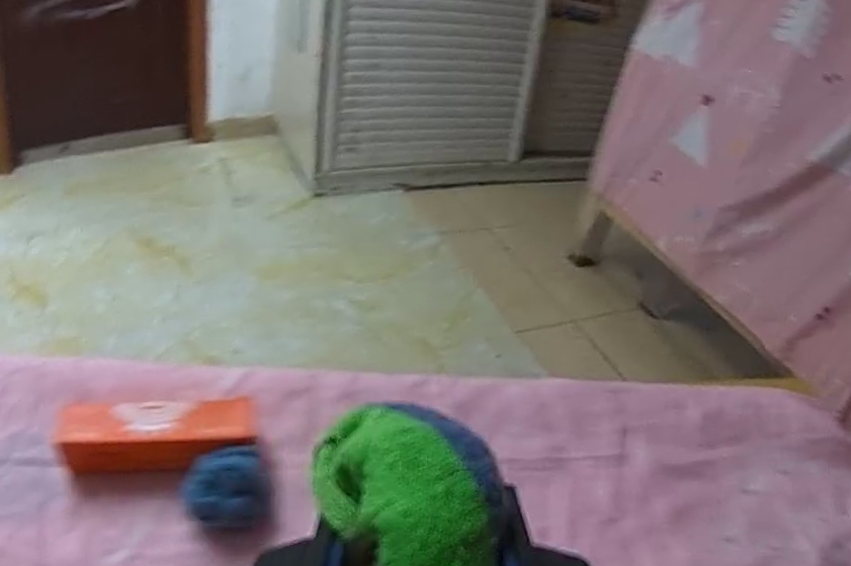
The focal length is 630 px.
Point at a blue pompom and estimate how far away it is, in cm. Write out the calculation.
Pixel: (228, 484)
Edges: (217, 450), (235, 528)
Apparent span = √((235 − 217)² + (528 − 450)²) = 80 px
Actual span ≈ 3.2 cm
Distance from the camera = focal length × actual span / apparent span = 630 × 3.2 / 80 = 25.2 cm
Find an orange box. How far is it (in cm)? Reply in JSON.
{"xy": [149, 434], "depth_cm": 25.1}
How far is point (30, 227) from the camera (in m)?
1.732
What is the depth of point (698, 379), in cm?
156.0
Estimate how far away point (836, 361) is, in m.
1.127
